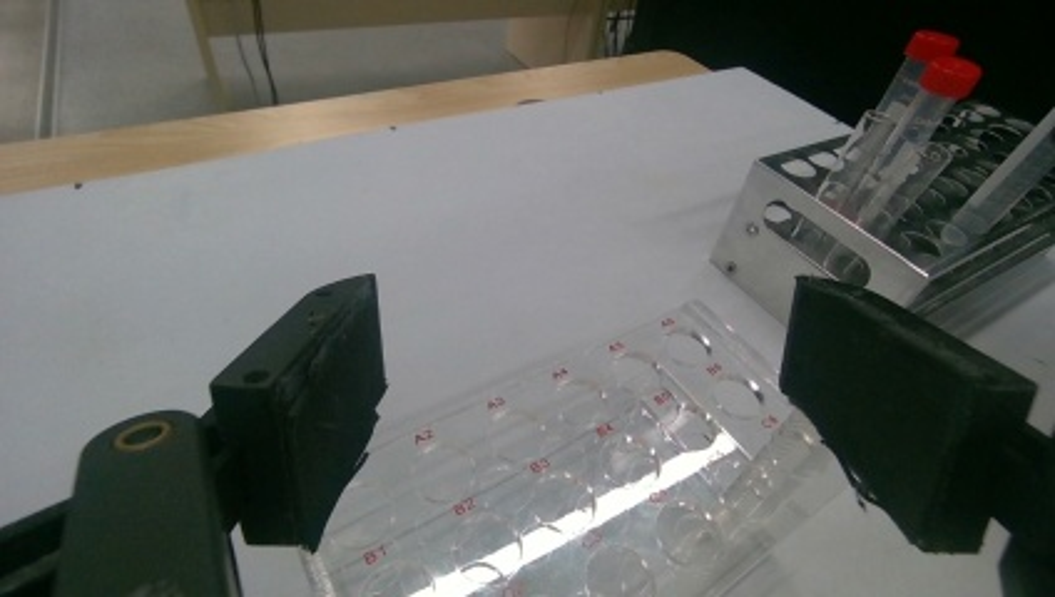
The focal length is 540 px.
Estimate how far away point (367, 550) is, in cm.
13.2
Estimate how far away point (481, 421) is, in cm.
16.2
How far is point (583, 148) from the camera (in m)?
0.422
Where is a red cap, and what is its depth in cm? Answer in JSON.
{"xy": [951, 78], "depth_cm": 24.5}
